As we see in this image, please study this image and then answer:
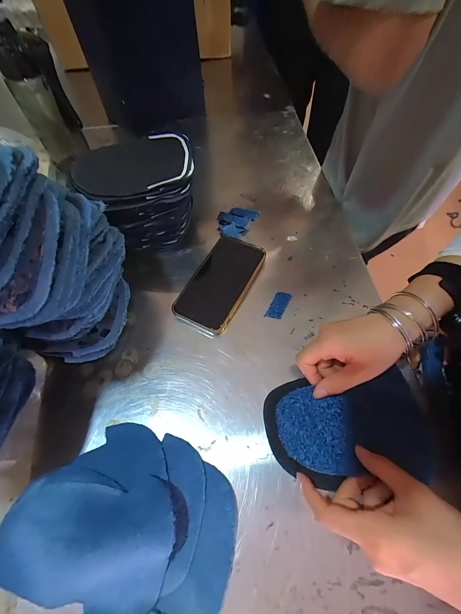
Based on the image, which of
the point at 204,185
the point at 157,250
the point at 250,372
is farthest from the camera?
the point at 204,185

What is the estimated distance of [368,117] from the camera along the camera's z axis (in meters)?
0.350

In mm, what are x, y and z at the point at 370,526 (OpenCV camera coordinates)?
(106, 167, 206)

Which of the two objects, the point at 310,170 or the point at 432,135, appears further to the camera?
the point at 310,170

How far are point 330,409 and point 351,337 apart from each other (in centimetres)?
8.3

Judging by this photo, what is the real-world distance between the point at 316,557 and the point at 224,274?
17.09 inches

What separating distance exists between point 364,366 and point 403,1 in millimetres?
296

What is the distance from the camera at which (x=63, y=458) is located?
31.2 centimetres

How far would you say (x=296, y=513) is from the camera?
10.05 inches

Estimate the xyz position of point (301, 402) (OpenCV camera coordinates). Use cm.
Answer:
(7.8, 10.6, 29.9)

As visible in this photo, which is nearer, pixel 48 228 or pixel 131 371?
pixel 48 228

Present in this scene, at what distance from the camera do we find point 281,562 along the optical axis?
239 millimetres

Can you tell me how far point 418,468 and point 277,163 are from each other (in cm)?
53.9

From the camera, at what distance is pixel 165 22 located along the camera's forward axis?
1.556ft

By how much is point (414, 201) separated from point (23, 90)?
2.126 ft

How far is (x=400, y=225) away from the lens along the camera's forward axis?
1.656 feet

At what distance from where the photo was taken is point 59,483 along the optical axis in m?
0.258

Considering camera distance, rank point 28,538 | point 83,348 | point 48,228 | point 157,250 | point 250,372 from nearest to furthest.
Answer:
point 48,228, point 28,538, point 83,348, point 157,250, point 250,372

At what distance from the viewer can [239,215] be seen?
45.9 centimetres

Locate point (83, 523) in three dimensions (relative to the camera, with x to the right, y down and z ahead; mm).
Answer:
(-126, 187, 233)

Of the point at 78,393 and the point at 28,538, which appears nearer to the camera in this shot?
the point at 28,538

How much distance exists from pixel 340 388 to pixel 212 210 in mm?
579

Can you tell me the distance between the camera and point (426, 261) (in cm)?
194.1
